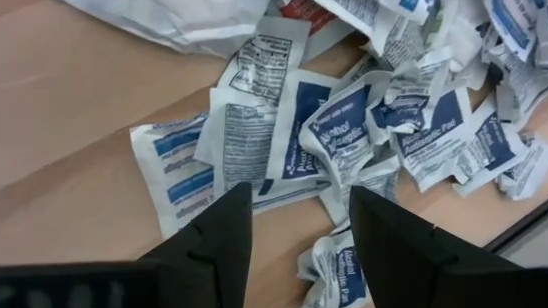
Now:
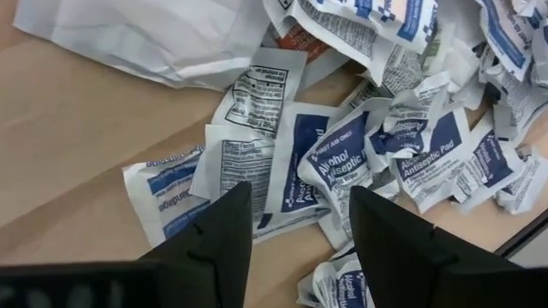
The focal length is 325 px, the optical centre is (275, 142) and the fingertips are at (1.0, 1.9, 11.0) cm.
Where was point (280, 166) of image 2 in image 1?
[282, 133]
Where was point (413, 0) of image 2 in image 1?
out of view
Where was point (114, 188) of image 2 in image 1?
[121, 148]
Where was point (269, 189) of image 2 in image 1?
[270, 156]
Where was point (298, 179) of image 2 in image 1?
[299, 147]
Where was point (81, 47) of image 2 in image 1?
[93, 8]
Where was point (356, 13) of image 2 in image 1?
out of view
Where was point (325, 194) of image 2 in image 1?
[326, 164]
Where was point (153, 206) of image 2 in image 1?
[158, 168]
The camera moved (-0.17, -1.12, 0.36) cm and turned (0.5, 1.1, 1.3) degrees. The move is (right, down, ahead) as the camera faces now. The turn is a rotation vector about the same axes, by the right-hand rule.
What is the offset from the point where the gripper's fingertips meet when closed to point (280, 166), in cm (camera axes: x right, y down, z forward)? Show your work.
Same point in image 1: (282, 133)
Lens distortion: small
With the camera's turn undone = (282, 133) rotated by (-0.5, -1.1, -1.3) degrees = (276, 136)
Disparity in y = 136 - 166 = -30 px
Pixels from centre = 136 - 142 = -6 px
Depth = (focal length × move down - pixels from centre × move ahead) / disparity = (325 × (-1.12) - (-6) × 0.36) / (-30) = (-364 - (-2.16)) / (-30) = -361.84 / (-30) = 12.1 cm
Right of the camera = (x - centre x) × depth / focal length = (280 - 275) × 12.1 / 325 = 0.2 cm
Down from the camera = (y - centre y) × depth / focal length = (166 - 142) × 12.1 / 325 = 0.9 cm
Offset = (right, down, depth) - fingertips = (0.2, 0.9, 12.1) - (1.0, 1.9, 11.0) = (-0.8, -1.0, 1.1) cm
Between the fingers? maybe
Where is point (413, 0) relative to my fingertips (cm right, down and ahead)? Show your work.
Same point in image 1: out of view, so can't triangulate
Depth by eye ≈ 10.7 cm
Right of the camera = (x - centre x) × depth / focal length = (413 - 275) × 10.7 / 325 = 4.5 cm
Down from the camera = (y - centre y) × depth / focal length = (0 - 142) × 10.7 / 325 = -4.7 cm
Offset = (right, down, depth) - fingertips = (4.5, -4.7, 10.7) - (1.0, 1.9, 11.0) = (3.5, -6.6, -0.3) cm
Between the fingers? no
